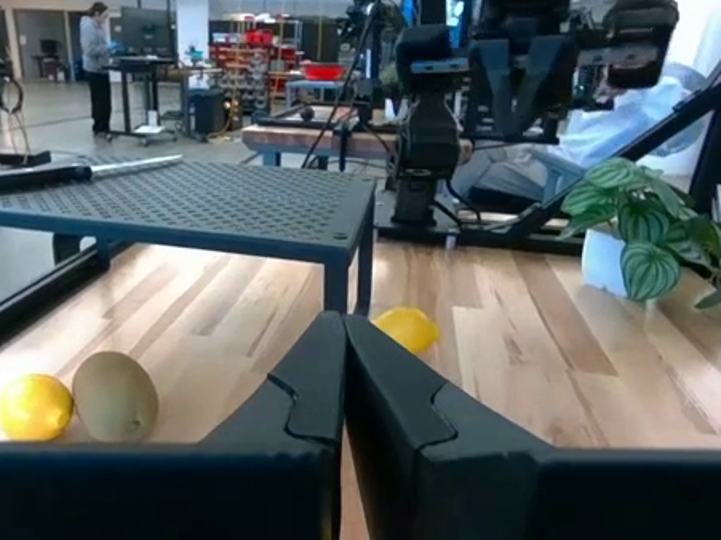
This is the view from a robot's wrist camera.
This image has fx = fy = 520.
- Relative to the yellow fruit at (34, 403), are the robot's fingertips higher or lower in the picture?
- Higher.
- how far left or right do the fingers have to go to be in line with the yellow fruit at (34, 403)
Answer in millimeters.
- Left: 195 millimeters.
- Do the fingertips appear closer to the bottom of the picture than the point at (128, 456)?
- No.
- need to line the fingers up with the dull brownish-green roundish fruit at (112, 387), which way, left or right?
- Left.
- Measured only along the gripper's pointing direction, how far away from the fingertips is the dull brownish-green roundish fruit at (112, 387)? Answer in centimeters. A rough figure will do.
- ~22 centimeters.
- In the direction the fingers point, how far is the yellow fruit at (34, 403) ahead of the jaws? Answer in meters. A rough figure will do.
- ~0.21 meters.
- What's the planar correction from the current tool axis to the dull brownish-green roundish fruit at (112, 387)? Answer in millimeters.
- Left: 144 millimeters / down: 162 millimeters.
